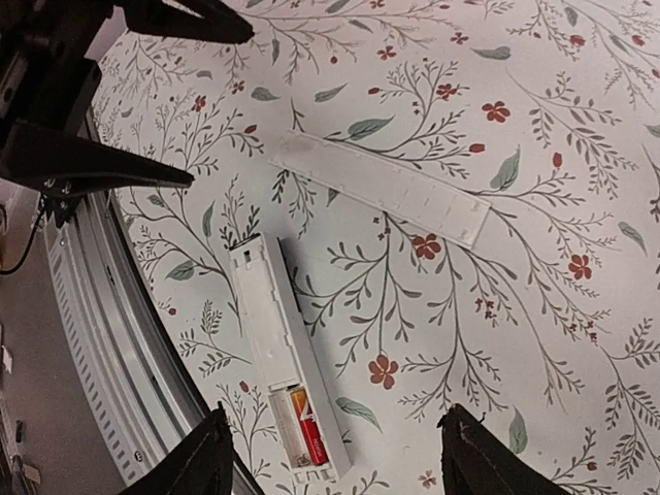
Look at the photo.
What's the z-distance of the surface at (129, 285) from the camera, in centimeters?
Roughly 28.4 cm.

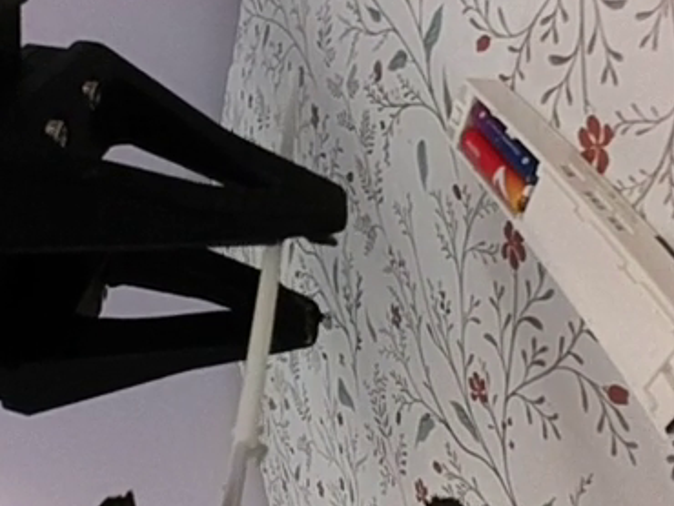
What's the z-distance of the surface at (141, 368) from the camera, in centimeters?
Roughly 13.8 cm.

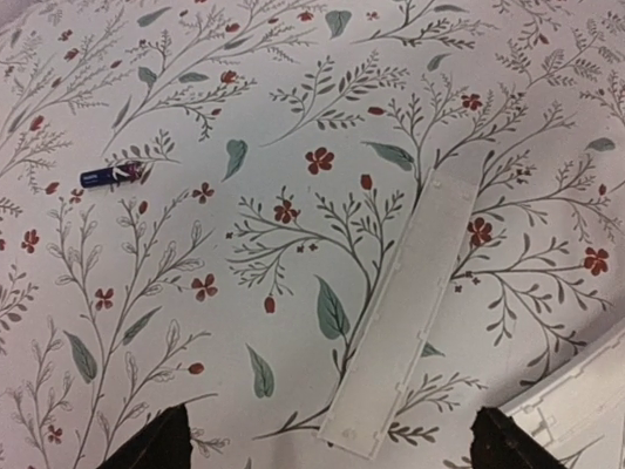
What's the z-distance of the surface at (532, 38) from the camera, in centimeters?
Roughly 24.6 cm.

